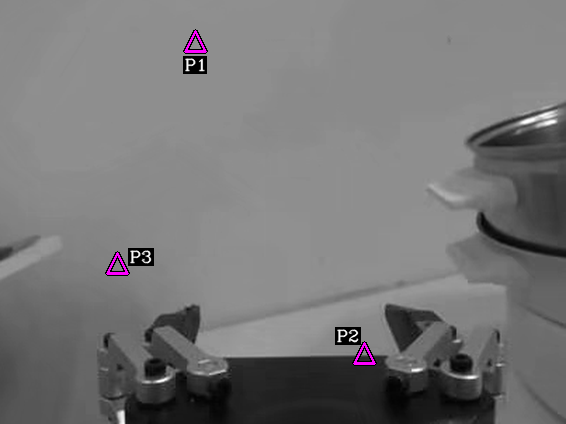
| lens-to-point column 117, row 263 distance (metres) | 0.717 |
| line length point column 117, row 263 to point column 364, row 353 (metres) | 0.404 |
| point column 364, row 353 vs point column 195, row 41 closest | point column 364, row 353 |
